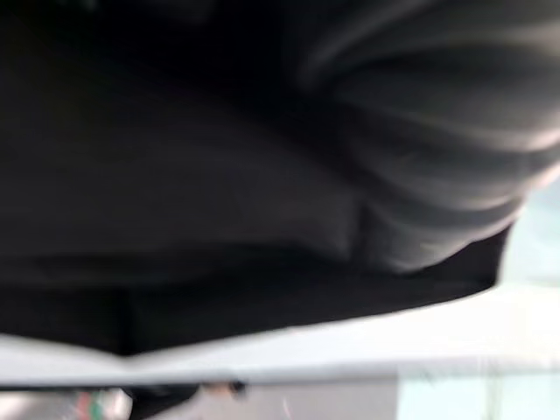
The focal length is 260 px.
The distance between the lens and the black cloth at (220, 131) is 3.5 inches.
Of pixel (173, 228) and pixel (404, 66), the one sitting further away is pixel (173, 228).
By my estimate, pixel (501, 174) is 3.2 inches from the camera.
Of pixel (87, 127) and pixel (165, 241), the one sitting further away is pixel (165, 241).
The vector from pixel (157, 181) to the black cloth at (220, 131) has a length of 1.1 inches.
Relative to the camera, pixel (230, 144) sits at a depth of 3.6 inches.
